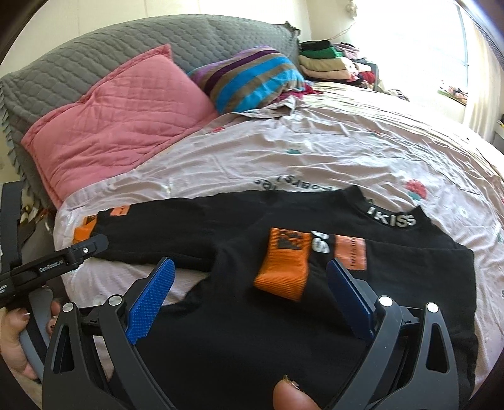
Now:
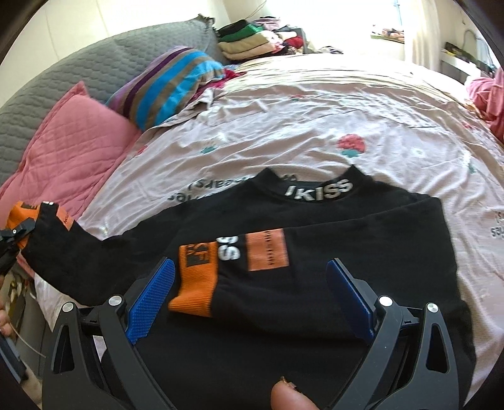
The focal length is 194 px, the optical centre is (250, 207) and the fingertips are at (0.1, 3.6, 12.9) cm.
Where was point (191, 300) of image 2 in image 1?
[283, 280]
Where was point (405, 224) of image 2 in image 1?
[447, 263]
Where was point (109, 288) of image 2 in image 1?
[169, 245]
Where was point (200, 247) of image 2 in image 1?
[293, 233]
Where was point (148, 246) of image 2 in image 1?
[228, 218]
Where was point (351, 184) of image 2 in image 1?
[415, 221]
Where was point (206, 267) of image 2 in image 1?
[298, 253]
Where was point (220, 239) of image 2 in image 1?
[314, 232]
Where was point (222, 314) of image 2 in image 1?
[310, 300]
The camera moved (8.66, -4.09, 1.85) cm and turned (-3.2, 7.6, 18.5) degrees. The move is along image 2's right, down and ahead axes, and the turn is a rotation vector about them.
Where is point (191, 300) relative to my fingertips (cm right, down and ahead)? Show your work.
In image 1: (283, 280)
Lens distortion: too large to triangulate
Depth by eye ≈ 17.2 cm
Right of the camera ≈ -5.9 cm
Down from the camera ≈ 9.4 cm
Offset = (right, down, depth) - fingertips = (-5.9, 9.4, 17.2) - (0.1, 3.6, 12.9) = (-6.0, 5.8, 4.3) cm
Between the fingers? no
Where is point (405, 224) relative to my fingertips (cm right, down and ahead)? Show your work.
In image 1: (447, 263)
Lens distortion: too large to triangulate
Depth by eye ≈ 17.6 cm
Right of the camera ≈ 18.5 cm
Down from the camera ≈ 2.1 cm
Offset = (right, down, depth) - fingertips = (18.5, 2.1, 17.6) - (0.1, 3.6, 12.9) = (18.4, -1.5, 4.7) cm
Between the fingers? no
